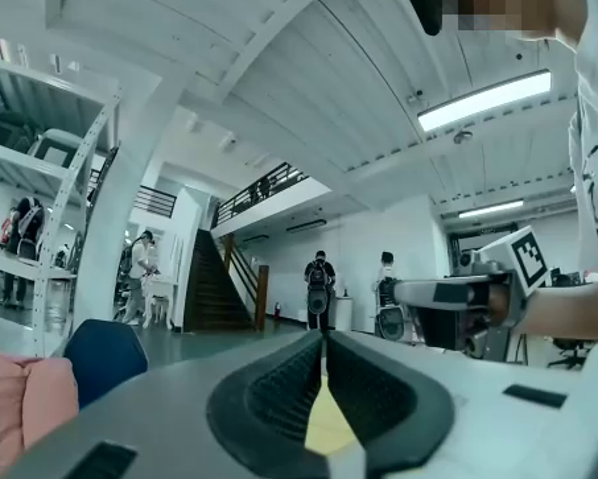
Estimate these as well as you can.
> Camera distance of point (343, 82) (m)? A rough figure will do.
Around 1.50 m
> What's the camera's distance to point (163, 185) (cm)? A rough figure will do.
Around 594 cm
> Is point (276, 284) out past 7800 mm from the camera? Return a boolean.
False
